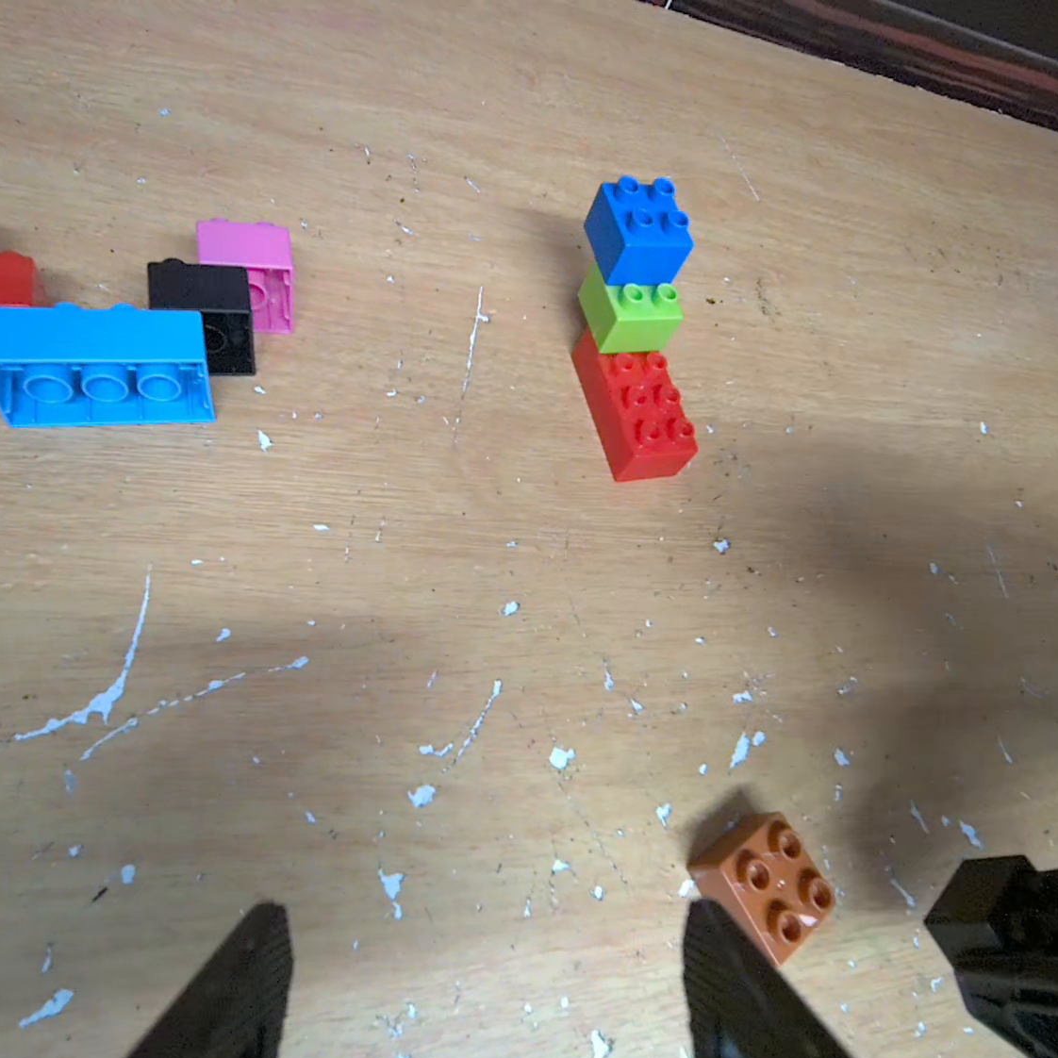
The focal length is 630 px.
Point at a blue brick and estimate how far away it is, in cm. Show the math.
Location: (64, 363)
Endpoints: (89, 309), (92, 424)
Size in the image = sqrt((92 - 89)^2 + (424 - 309)^2) = 115 px
Physical size: about 3.7 cm
Distance = focal length * physical size / size in the image = 630 * 3.7 / 115 = 20.3 cm
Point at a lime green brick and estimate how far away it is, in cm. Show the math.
Location: (636, 316)
Endpoints: (581, 305), (677, 327)
Size in the image = sqrt((677 - 581)^2 + (327 - 305)^2) = 98 px
Physical size: about 4.0 cm
Distance = focal length * physical size / size in the image = 630 * 4.0 / 98 = 25.7 cm
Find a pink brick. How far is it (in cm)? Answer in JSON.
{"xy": [239, 245], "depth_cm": 22.3}
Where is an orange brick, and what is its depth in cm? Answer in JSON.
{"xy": [755, 869], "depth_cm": 20.6}
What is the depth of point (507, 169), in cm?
32.4
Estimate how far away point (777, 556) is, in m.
0.279
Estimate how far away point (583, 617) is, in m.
0.242
